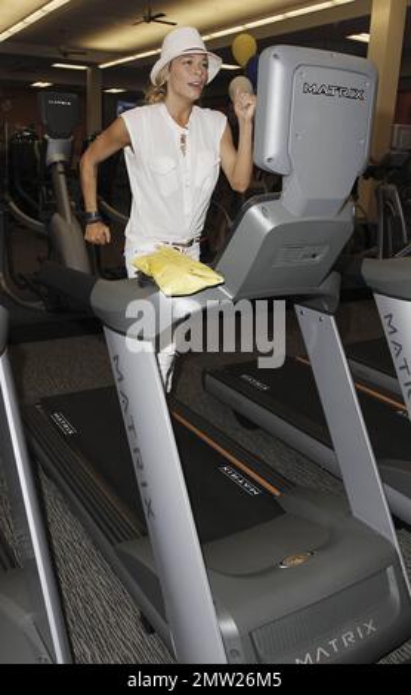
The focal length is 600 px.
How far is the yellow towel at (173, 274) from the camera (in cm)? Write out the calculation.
Edges: (133, 263), (223, 283)
Real span ≈ 19.9 cm
Span in the image = √((223 − 133)² + (283 − 263)²) = 92 px
Depth = focal length × real span / span in the image = 600 × 19.9 / 92 = 129.8 cm
